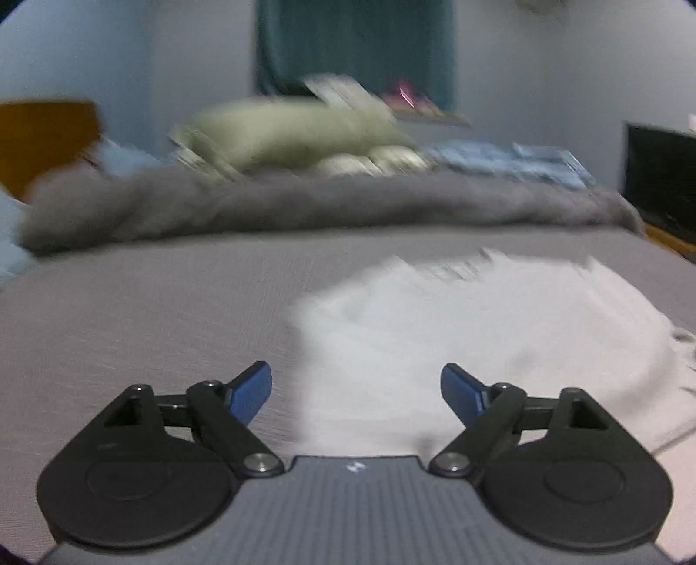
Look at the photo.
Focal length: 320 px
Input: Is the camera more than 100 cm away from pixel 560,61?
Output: yes
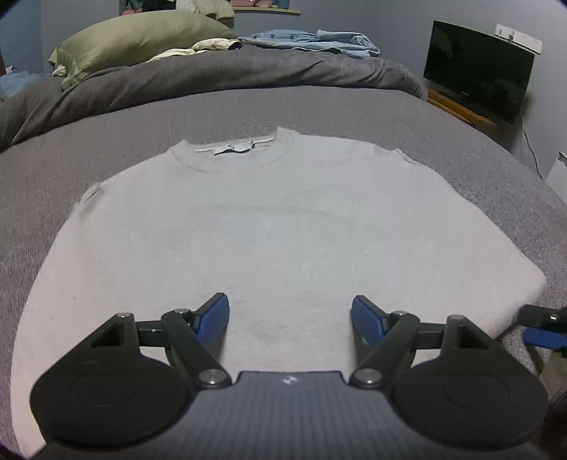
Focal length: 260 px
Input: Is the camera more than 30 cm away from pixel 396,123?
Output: yes
